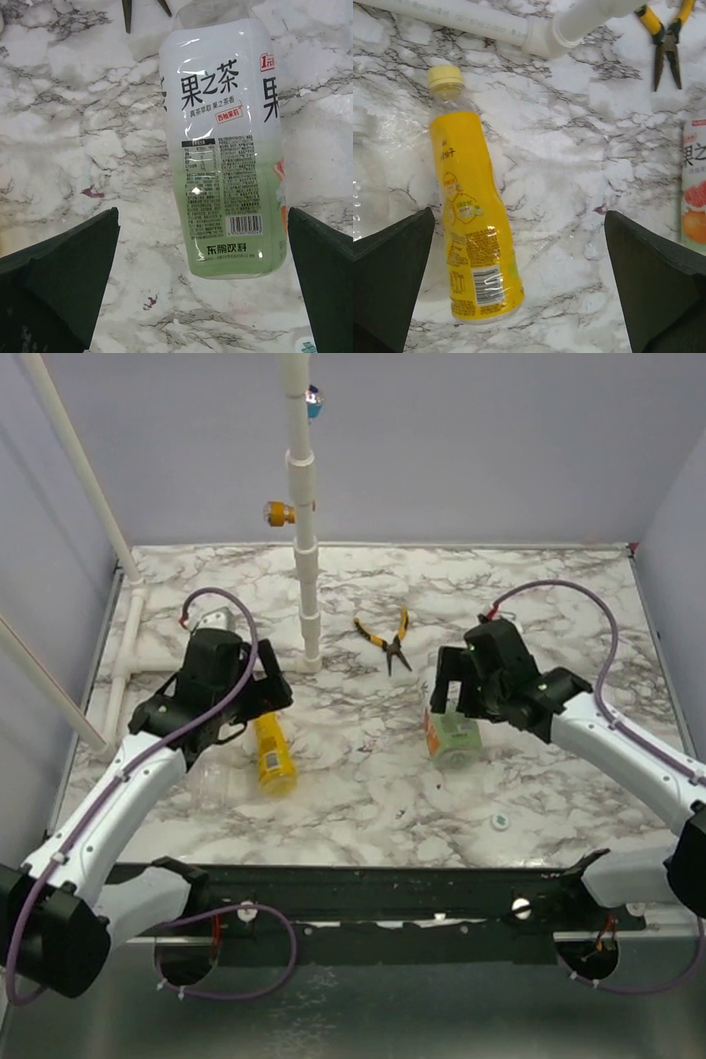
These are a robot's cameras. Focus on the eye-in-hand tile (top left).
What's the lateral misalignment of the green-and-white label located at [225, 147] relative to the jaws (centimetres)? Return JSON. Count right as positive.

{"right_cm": 1.4}

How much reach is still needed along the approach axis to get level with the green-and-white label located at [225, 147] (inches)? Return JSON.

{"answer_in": 2.2}

